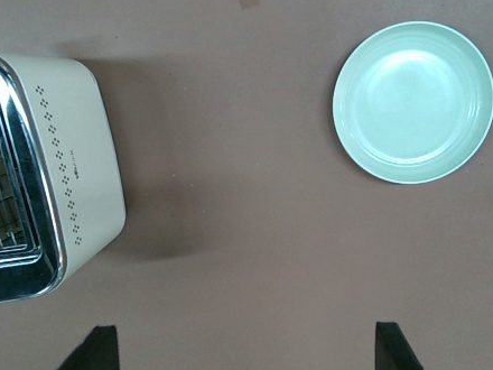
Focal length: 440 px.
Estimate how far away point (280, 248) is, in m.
0.606
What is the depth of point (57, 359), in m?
0.656
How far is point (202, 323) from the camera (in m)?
0.634
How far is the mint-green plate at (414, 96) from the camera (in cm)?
54.3
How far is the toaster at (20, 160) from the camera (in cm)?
44.0
